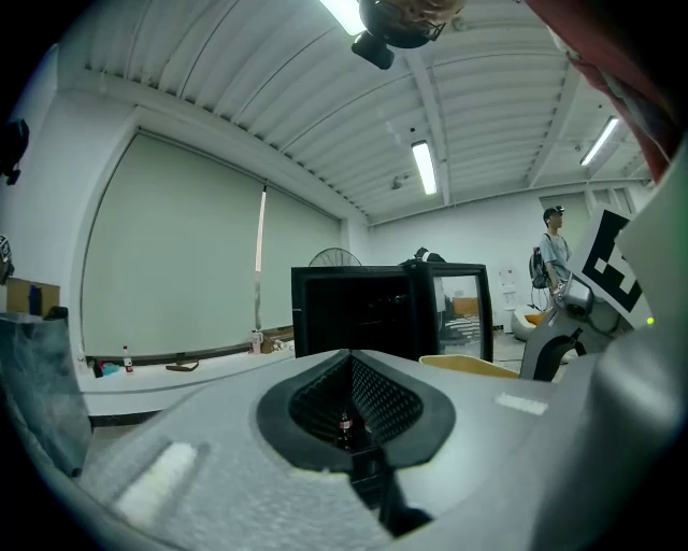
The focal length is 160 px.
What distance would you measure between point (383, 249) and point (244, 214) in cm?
292.5

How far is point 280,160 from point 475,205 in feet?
11.748

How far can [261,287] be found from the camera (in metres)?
1.780

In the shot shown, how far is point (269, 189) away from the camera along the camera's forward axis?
1983mm

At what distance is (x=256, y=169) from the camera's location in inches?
67.87

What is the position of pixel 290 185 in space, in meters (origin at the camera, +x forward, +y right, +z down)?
(2.159, -0.805, -1.296)

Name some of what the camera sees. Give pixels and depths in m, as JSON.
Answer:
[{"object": "fridge", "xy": [367, 312], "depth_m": 0.484}]

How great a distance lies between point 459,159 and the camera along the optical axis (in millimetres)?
1871

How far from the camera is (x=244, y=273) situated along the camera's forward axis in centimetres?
162.9

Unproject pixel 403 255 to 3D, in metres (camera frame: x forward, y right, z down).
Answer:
(3.422, 1.274, -0.390)

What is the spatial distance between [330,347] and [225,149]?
2.259 m

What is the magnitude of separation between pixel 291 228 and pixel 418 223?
8.713 feet

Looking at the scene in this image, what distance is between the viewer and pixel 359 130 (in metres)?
1.579

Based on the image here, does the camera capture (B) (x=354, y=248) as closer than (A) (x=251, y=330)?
No

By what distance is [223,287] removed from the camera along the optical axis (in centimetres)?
141.2

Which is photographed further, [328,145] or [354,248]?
[354,248]

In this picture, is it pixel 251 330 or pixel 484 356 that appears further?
pixel 251 330

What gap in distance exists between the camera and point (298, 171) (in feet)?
6.879
